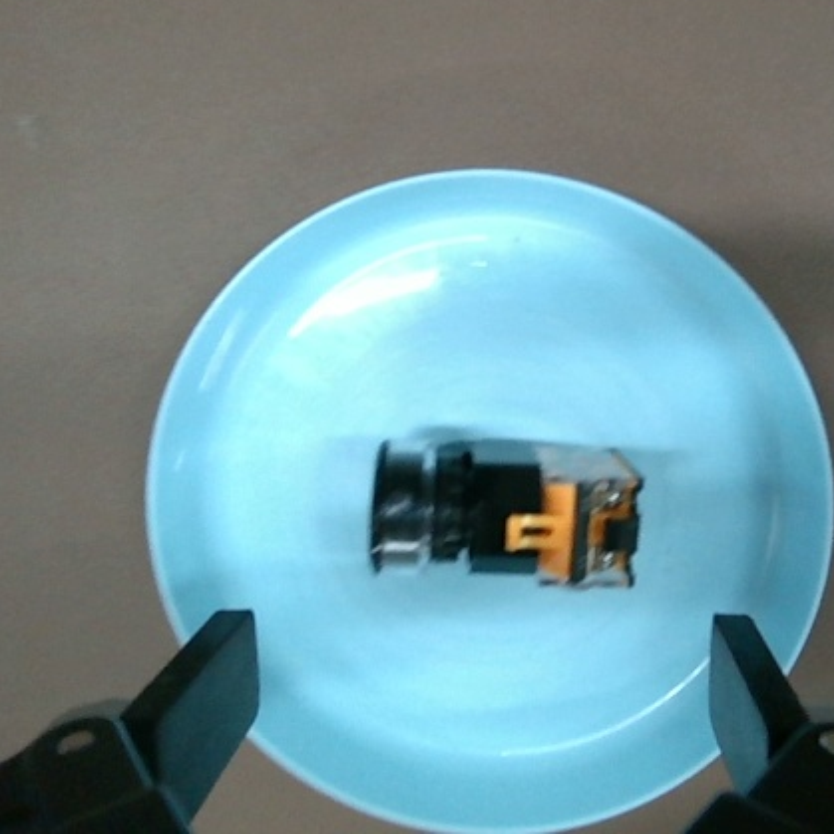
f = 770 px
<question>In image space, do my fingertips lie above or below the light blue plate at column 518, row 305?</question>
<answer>Below</answer>
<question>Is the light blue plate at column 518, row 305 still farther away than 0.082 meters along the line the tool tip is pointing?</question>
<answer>Nope</answer>
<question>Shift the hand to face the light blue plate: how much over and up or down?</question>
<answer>0.007 meters right, 0.074 meters up</answer>
